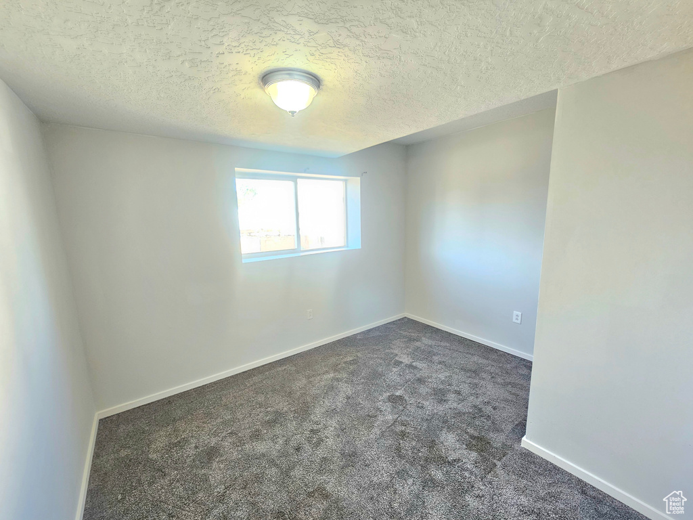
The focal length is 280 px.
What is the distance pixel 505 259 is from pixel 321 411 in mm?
2271

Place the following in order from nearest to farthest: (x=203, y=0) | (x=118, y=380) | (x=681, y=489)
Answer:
1. (x=203, y=0)
2. (x=681, y=489)
3. (x=118, y=380)

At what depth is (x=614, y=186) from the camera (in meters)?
1.31

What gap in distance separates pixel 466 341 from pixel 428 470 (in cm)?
188

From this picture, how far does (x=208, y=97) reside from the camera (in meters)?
1.48

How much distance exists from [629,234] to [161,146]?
117 inches

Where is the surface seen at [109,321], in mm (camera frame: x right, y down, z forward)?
(-1773, 463, 2098)

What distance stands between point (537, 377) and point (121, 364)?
292 cm

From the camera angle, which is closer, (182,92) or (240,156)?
(182,92)

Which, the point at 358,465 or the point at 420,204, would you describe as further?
the point at 420,204

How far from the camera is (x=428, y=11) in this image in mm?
877

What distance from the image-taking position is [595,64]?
47.9 inches

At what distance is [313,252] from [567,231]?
228 cm

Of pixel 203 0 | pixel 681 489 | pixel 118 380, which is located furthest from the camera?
pixel 118 380

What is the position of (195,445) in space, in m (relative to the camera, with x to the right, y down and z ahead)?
(-0.99, 1.22, 1.84)

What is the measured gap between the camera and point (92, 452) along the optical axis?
1.78m

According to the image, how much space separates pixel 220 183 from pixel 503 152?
2680 mm

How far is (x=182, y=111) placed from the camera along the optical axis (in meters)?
1.66

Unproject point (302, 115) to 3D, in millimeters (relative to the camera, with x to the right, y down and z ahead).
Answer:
(-280, -913, 1774)

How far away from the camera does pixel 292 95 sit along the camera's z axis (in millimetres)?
1321

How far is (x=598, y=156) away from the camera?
1342 millimetres

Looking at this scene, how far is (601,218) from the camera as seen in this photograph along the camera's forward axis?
1357 mm

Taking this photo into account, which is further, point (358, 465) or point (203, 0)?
point (358, 465)
